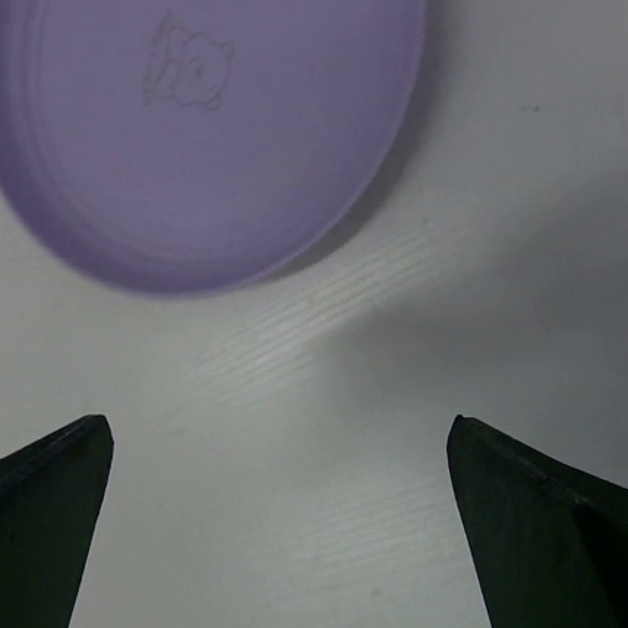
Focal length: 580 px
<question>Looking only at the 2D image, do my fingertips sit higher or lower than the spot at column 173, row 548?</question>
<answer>In the 2D image, the fingertips appear higher than the spot at column 173, row 548.</answer>
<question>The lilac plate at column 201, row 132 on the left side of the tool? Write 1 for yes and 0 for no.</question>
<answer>1</answer>
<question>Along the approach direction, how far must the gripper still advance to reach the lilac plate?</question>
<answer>Looks like 14.8cm.</answer>
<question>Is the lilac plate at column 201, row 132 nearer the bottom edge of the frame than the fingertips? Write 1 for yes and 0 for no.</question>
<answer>0.</answer>
